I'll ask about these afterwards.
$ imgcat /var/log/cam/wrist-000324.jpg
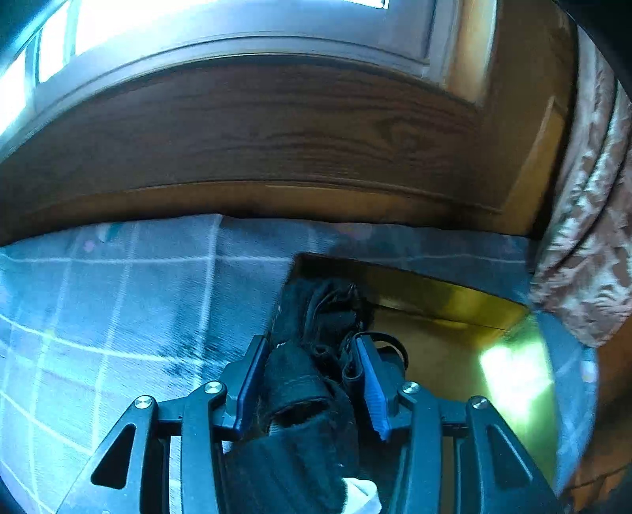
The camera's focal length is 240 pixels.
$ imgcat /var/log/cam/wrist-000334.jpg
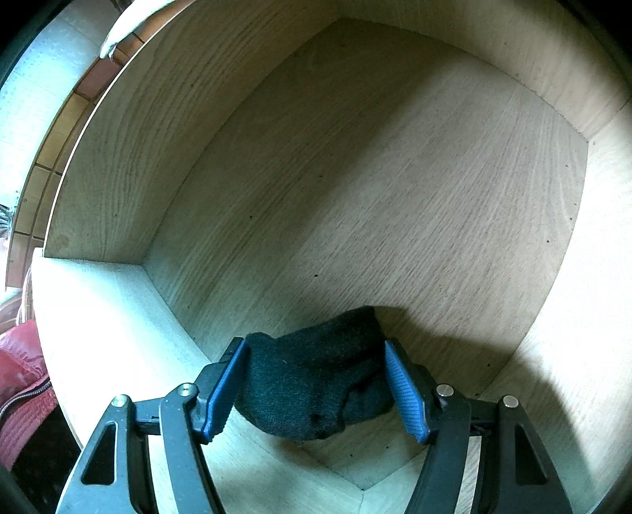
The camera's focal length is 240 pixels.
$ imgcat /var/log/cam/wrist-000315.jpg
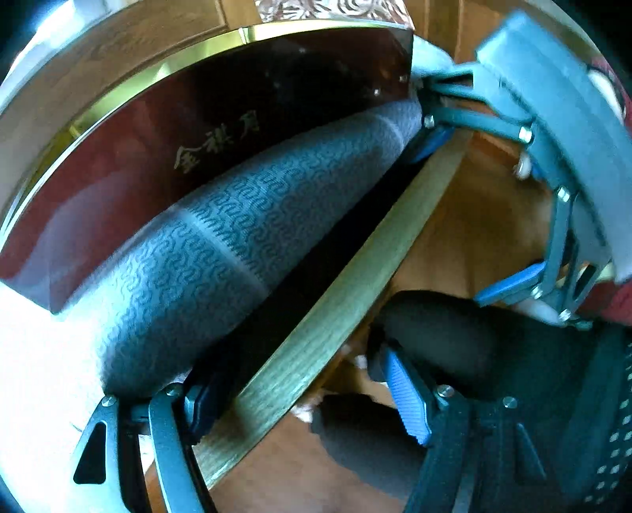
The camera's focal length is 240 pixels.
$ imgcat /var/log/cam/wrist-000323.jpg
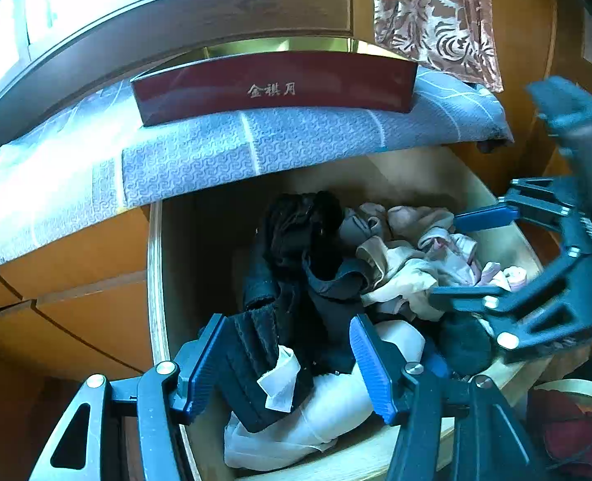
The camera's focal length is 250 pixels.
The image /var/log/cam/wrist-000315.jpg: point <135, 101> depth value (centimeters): 4.6
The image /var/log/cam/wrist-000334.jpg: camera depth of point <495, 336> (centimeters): 10.4
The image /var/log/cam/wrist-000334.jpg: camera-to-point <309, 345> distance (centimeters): 11.0
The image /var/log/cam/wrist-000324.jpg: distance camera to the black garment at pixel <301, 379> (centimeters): 9.1
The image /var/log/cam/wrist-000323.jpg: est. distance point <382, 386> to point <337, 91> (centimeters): 18.6
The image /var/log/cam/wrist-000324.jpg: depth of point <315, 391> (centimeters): 8.6
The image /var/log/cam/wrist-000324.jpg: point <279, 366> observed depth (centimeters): 10.0
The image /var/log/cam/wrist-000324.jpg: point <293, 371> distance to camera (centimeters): 9.5
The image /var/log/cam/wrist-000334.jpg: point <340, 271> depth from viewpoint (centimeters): 13.1
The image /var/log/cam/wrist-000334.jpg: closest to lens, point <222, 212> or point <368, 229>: point <368, 229>
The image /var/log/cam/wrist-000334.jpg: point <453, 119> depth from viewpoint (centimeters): 11.1
